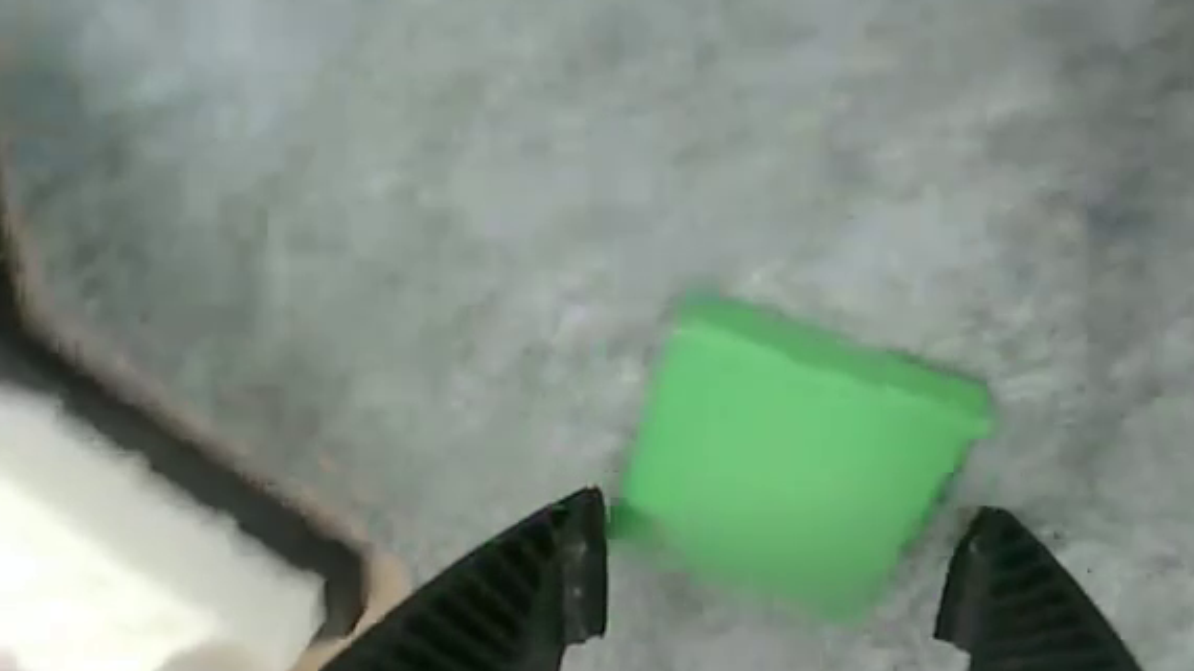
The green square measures 0.04 meters across.
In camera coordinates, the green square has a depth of 0.12 meters.
